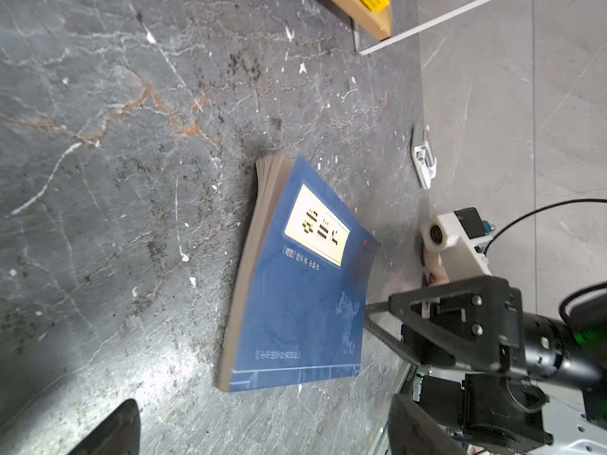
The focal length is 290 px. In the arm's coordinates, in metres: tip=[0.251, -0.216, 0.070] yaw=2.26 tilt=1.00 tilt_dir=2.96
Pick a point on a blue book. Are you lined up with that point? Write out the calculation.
Blue book: at (294, 327)
Spot straight below the gripper: (264, 420)
Error right in the image ≈ 0.095 m
Error up in the image ≈ 0.014 m
Image right, in the arm's axes = (cos(yaw), sin(yaw)) = (cos(2.26), sin(2.26)) = (-0.636, 0.772)
Image up, in the arm's axes = (-sin(yaw), cos(yaw)) = (-0.772, -0.636)
Move = error right · image right + error up · image up = 0.095 · (-0.636, 0.772) + 0.014 · (-0.772, -0.636) = (-0.071, 0.064) m
Goal = tip + move = (0.251, -0.216) + (-0.071, 0.064) = (0.180, -0.152) m
Length of the move = √((-0.071)² + 0.064²) = 0.096 m
Lined up (within 0.02 m)? 0.096 ≥ 0.02, so no
